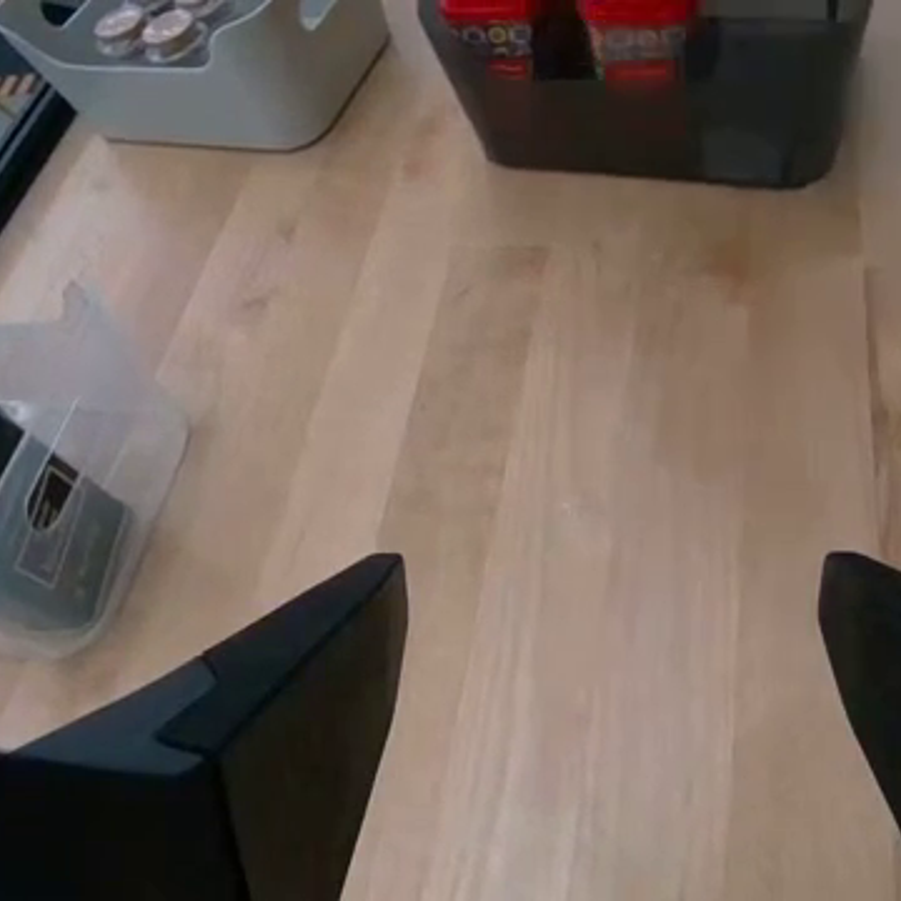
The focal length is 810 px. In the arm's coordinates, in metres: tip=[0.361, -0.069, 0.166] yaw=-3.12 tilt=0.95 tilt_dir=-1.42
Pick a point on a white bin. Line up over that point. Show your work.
White bin: at (256, 96)
Where the gripper would land: (660, 823)
Error right in the image ≈ -0.182 m
Error up in the image ≈ 0.355 m
Image right, in the arm's axes = (cos(yaw), sin(yaw)) = (cos(-3.12), sin(-3.12)) = (-1.000, -0.022)
Image up, in the arm's axes = (-sin(yaw), cos(yaw)) = (0.022, -1.000)
Move = error right × image right + error up × image up = -0.182 × (-1.000, -0.022) + 0.355 × (0.022, -1.000) = (0.190, -0.351) m
Target = tip + move = (0.361, -0.069) + (0.190, -0.351) = (0.551, -0.420) m
Distance to move = √(0.190² + (-0.351)²) = 0.399 m
Already lined up (within 0.02 m)? 0.399 ≥ 0.02, so no
